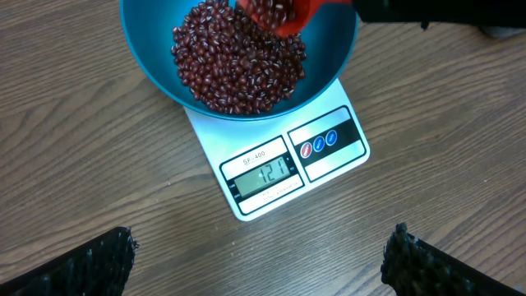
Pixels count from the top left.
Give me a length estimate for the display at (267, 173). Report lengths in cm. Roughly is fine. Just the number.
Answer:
5
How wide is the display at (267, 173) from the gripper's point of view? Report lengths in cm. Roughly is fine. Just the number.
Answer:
2
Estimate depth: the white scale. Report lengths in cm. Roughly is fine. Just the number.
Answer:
26
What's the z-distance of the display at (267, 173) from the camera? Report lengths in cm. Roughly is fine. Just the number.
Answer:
26
